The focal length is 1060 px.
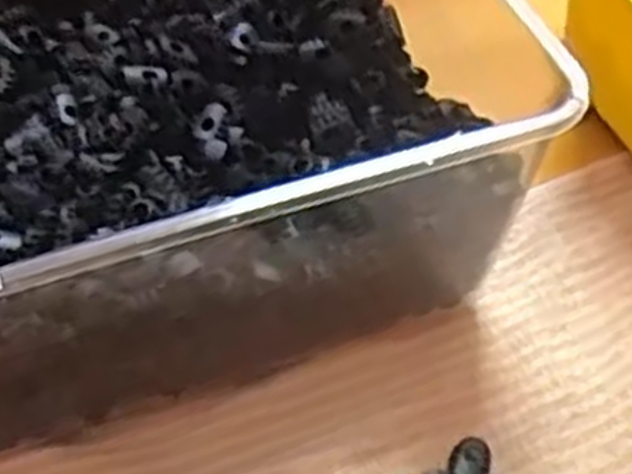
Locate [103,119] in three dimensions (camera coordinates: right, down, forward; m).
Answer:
(-0.100, -0.055, 0.493)

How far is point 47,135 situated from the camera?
49.2cm

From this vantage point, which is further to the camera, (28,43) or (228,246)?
(28,43)

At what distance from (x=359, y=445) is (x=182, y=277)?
0.12 metres

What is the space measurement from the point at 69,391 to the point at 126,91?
15.3 centimetres

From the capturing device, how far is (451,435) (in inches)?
18.30

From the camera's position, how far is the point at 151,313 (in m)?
0.40

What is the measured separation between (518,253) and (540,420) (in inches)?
3.78

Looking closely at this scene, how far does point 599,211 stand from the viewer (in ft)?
1.79

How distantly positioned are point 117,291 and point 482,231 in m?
0.15

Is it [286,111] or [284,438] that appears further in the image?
[286,111]

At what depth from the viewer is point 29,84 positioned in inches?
21.12

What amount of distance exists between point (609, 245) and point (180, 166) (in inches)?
8.48

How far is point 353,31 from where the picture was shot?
0.53m

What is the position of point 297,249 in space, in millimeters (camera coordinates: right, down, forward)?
(-8, 5, 432)

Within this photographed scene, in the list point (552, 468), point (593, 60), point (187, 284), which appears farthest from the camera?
point (593, 60)

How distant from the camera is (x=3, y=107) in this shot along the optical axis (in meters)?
0.53

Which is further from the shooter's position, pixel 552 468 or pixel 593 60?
pixel 593 60

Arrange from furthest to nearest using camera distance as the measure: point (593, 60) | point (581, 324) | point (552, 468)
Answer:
point (593, 60) > point (581, 324) > point (552, 468)

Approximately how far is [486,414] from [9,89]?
28.2cm

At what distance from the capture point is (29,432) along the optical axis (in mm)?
444

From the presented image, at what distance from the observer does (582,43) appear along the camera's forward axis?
560 millimetres

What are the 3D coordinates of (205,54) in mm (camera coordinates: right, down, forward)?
(-56, -92, 535)
